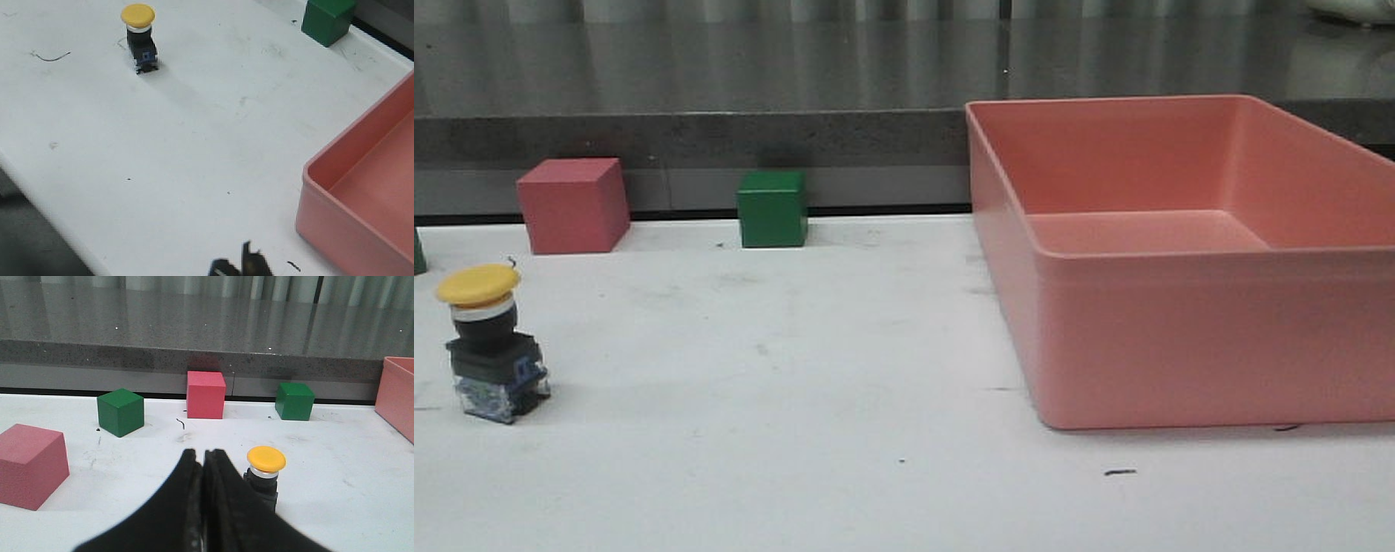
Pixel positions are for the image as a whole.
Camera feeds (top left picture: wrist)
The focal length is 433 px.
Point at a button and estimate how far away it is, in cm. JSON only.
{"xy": [139, 37], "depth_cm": 50.8}
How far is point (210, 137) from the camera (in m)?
0.504
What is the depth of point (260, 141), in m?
0.506
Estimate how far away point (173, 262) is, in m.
0.417
